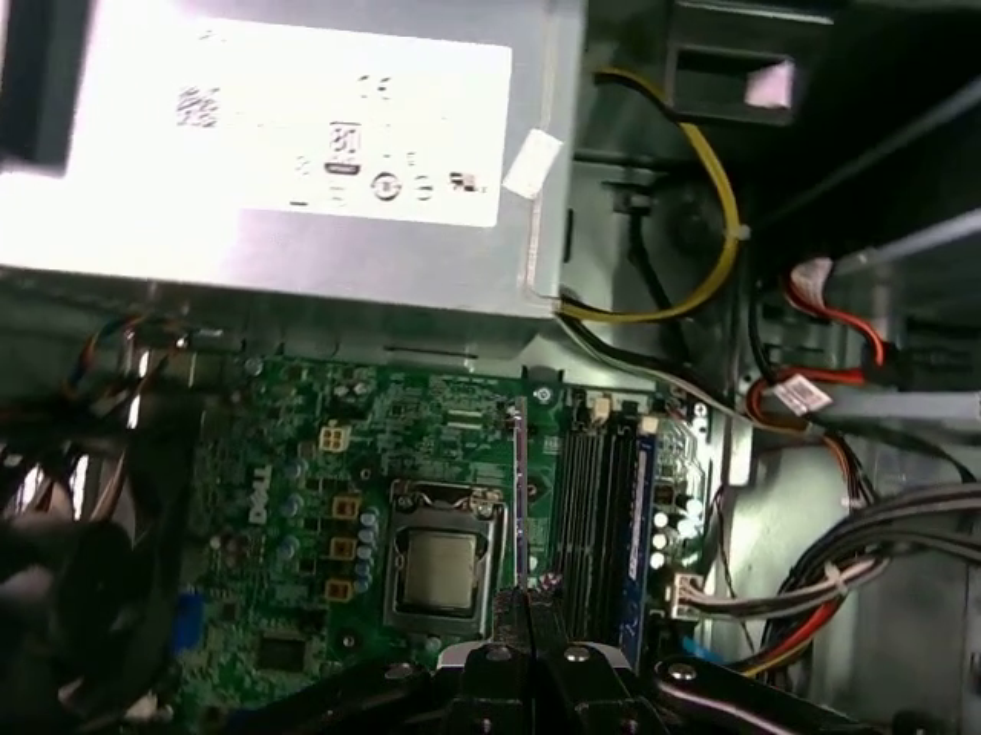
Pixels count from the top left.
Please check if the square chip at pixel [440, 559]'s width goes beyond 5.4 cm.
no
